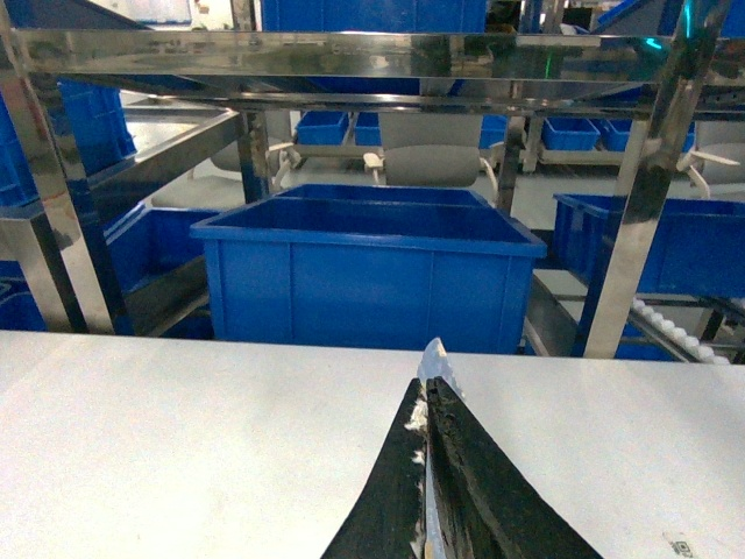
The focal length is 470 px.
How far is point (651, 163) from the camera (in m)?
0.464
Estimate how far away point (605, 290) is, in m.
0.540
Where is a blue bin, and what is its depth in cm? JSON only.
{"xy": [306, 270], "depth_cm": 63.3}
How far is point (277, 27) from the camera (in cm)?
71.8
